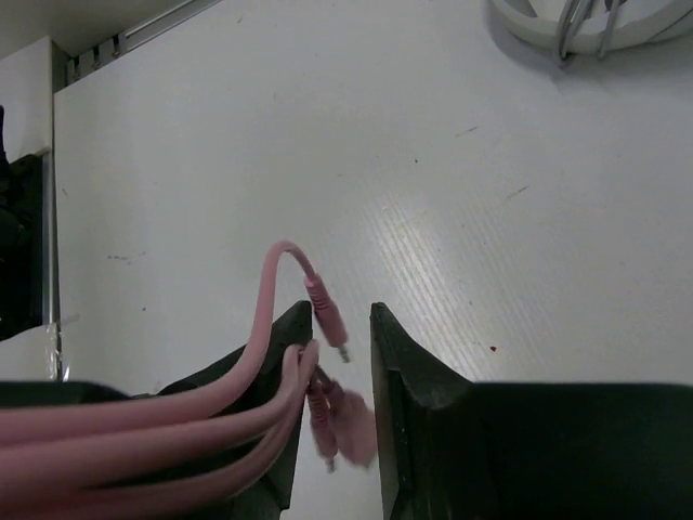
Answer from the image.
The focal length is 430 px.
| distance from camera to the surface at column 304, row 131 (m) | 0.365 |
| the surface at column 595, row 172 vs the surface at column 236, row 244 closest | surface at column 595, row 172 |
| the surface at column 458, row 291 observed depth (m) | 0.278 |
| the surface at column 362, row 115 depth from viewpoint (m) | 0.355 |
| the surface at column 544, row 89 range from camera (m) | 0.317 |
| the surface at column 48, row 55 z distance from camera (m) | 0.513 |
